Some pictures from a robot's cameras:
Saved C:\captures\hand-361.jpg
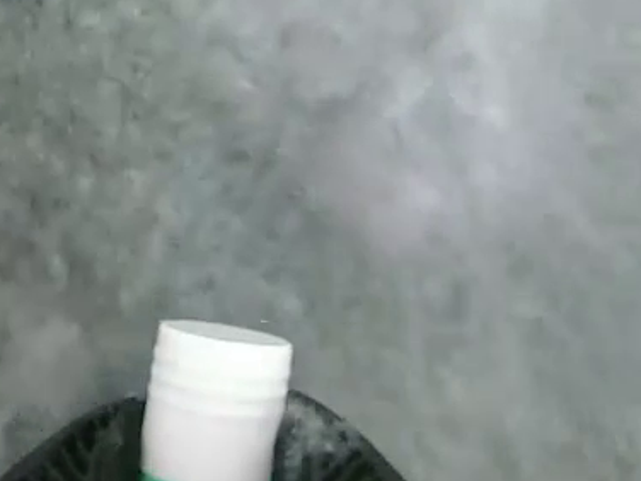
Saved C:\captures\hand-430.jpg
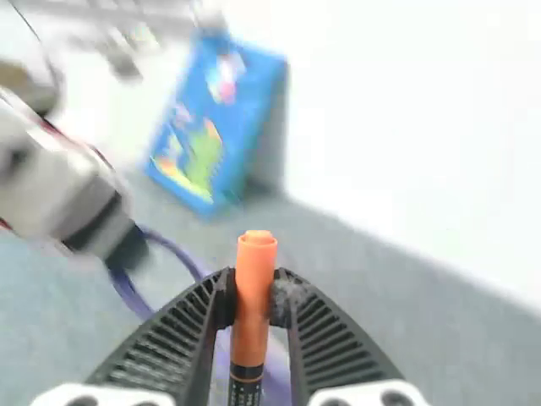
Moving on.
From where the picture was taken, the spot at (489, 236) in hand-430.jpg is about 471 mm away.
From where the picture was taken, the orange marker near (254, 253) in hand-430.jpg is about 115 mm away.
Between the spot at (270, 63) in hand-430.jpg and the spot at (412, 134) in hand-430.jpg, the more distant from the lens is the spot at (270, 63) in hand-430.jpg.
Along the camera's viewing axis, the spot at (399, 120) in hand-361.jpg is 135 mm out.
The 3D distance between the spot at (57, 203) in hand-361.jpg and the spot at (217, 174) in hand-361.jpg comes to 29 mm.
